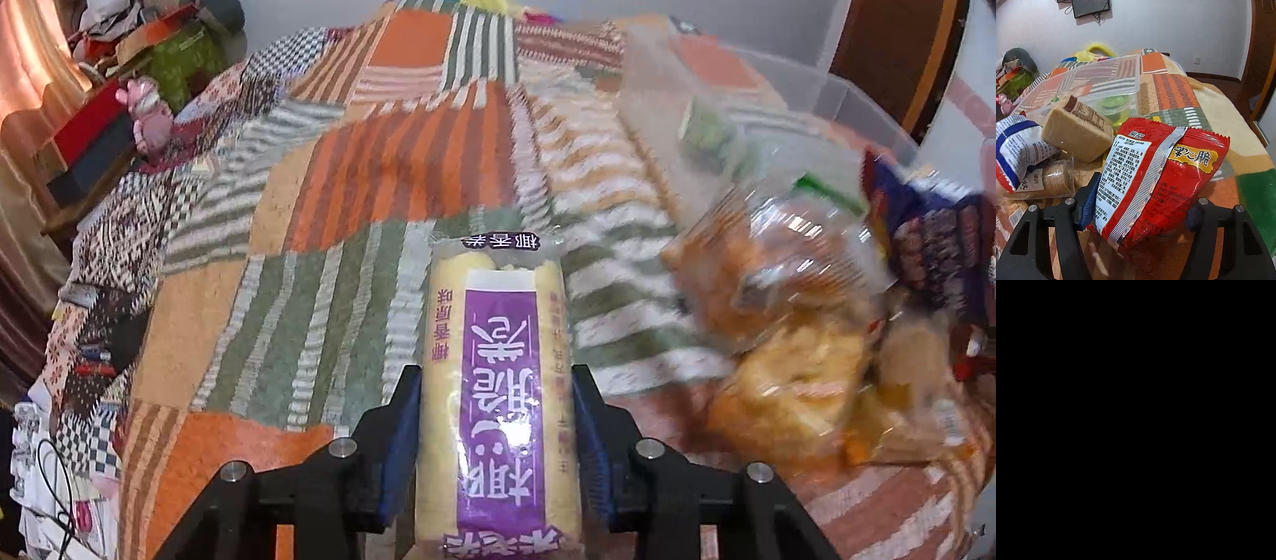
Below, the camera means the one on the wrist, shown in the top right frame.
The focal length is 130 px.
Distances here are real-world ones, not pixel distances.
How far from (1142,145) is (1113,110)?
75 millimetres

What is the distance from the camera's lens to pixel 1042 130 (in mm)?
115

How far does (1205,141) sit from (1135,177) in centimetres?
5.2

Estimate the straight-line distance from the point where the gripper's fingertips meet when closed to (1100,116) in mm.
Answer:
78

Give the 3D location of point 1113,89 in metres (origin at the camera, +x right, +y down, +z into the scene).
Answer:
(-0.048, -0.107, 0.265)

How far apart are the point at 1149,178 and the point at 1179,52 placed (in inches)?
68.66

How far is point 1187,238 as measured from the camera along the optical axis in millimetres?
84

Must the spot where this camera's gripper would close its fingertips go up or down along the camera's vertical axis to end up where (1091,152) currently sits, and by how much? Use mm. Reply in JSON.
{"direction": "up", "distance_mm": 27}

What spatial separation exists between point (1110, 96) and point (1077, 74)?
0.614ft

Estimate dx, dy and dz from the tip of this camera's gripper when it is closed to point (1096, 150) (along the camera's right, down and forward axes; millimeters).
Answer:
(-44, -28, 12)

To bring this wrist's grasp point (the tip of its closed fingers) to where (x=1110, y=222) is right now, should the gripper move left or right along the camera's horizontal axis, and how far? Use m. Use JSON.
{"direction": "left", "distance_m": 0.018}

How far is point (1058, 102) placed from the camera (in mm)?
106

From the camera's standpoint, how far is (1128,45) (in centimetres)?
125.0

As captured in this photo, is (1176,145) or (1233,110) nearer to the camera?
(1176,145)

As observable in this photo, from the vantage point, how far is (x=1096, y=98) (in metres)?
0.135

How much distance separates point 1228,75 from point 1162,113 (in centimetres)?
213.3

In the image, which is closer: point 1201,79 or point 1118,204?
point 1118,204

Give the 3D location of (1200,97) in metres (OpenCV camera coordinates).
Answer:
(0.118, -0.078, 0.214)

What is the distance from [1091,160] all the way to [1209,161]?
0.127 m

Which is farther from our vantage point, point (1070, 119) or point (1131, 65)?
point (1131, 65)

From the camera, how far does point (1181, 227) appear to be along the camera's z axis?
9.0cm

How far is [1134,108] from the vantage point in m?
0.152

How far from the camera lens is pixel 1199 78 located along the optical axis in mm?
1537

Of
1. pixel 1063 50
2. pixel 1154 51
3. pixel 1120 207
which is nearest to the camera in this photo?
pixel 1120 207

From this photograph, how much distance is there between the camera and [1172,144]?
8.6 cm

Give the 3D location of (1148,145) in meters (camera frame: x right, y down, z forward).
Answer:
(0.009, 0.004, 0.095)

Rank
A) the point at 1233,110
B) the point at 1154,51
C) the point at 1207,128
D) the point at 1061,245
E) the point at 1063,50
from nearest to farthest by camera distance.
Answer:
the point at 1061,245 < the point at 1207,128 < the point at 1233,110 < the point at 1154,51 < the point at 1063,50
